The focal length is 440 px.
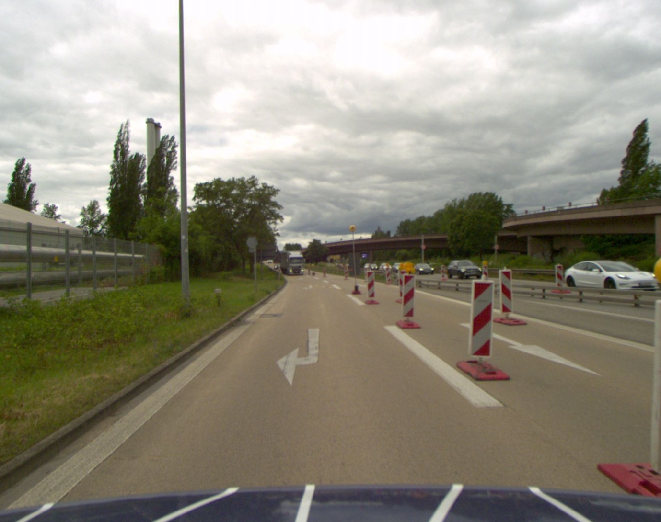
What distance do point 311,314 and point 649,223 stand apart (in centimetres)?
4025

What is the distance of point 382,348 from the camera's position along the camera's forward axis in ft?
28.4

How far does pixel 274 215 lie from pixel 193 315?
32581 mm

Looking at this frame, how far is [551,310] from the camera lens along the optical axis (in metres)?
14.6

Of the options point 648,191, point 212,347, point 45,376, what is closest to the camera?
point 45,376

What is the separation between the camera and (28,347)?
25.5 feet

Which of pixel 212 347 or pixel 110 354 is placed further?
pixel 212 347

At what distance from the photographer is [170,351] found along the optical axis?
788 cm

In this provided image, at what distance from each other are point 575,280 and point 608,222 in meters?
30.6

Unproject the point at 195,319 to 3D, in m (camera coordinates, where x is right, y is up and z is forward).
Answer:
(-3.93, -1.68, 12.24)

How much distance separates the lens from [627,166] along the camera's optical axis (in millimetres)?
68789

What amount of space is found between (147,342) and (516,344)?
728cm

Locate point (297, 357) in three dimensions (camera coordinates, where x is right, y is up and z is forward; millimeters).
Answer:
(-648, -1793, 8045)

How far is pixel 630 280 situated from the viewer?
19.5 metres

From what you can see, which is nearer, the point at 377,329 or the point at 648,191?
the point at 377,329

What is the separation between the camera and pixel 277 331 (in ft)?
36.8

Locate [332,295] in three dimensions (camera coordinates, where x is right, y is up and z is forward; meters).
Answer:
(-0.03, -1.85, 23.19)

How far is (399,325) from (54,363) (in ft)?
24.3

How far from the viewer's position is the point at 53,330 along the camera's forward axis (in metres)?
8.43

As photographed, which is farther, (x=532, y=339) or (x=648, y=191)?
(x=648, y=191)

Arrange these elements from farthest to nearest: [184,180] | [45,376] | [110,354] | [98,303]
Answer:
1. [98,303]
2. [184,180]
3. [110,354]
4. [45,376]

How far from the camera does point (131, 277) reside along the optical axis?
21.1 metres

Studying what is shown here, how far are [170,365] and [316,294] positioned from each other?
17361 mm
